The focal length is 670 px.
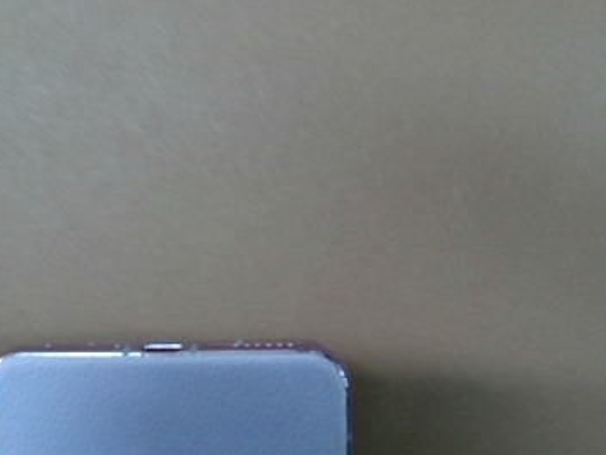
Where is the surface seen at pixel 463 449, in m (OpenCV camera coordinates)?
(0.043, 0.060, 0.184)

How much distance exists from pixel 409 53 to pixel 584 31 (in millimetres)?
47

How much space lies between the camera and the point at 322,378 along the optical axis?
0.455ft

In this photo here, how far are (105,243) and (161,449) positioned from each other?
0.06 metres

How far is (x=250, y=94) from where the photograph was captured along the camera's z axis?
0.18 meters

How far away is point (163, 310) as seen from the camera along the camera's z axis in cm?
17.2

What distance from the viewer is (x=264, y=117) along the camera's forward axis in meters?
0.18

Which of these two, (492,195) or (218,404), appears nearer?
(218,404)

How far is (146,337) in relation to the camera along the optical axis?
6.74 inches

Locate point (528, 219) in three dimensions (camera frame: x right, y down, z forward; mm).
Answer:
(59, -2, 186)

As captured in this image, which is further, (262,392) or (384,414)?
(384,414)

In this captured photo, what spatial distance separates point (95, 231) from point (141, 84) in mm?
41

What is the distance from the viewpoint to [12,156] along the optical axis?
0.548 feet

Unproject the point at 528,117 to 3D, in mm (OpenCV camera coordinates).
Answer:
(59, -29, 187)

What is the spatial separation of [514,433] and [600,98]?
93 mm

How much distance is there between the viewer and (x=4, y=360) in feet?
0.43

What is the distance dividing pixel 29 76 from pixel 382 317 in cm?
11.3

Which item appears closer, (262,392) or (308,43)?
(262,392)

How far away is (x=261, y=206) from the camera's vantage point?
0.18 metres

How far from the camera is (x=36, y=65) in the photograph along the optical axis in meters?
0.17

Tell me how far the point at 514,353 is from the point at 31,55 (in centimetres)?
15.1
